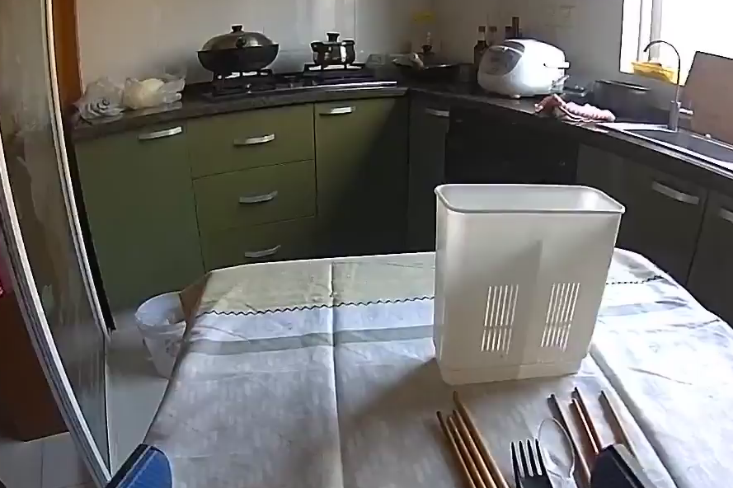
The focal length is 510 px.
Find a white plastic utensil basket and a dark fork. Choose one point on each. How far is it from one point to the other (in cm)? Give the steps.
White plastic utensil basket: at (523, 263), depth ≈ 36.5 cm
Dark fork: at (528, 460), depth ≈ 34.2 cm
Gap in the image plane ≈ 14.2 cm
Depth gap = 36.5 − 34.2 = 2.3 cm
Straight-line distance = √(gap in the image plane² + depth gap²) = √(14.2² + 2.3²) = 14.4 cm
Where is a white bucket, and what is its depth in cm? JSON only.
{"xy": [161, 318], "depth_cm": 159.8}
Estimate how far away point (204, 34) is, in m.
1.869
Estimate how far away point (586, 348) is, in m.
0.418
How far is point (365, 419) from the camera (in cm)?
39.0
